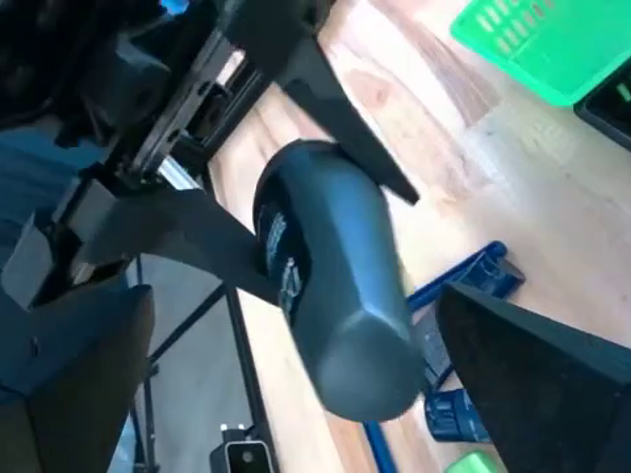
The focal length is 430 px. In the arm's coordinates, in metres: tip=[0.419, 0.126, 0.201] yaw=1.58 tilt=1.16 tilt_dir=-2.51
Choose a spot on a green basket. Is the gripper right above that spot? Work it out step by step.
Green basket: pixel (558, 41)
Spot straight below the gripper: (306, 308)
Offset right in the image ≈ 0.043 m
Offset up in the image ≈ 0.218 m
Image right, in the arm's axes = (cos(yaw), sin(yaw)) = (cos(1.58), sin(1.58)) = (-0.009, 1.000)
Image up, in the arm's axes = (-sin(yaw), cos(yaw)) = (-1.000, -0.009)
Move = offset right × image right + offset up × image up = 0.043 × (-0.009, 1.000) + 0.218 × (-1.000, -0.009) = (-0.218, 0.041) m
Goal = tip + move = (0.419, 0.126) + (-0.218, 0.041) = (0.201, 0.167) m
Length of the move = √((-0.218)² + 0.041²) = 0.222 m
Lined up (within 0.02 m)? 0.222 ≥ 0.02, so no
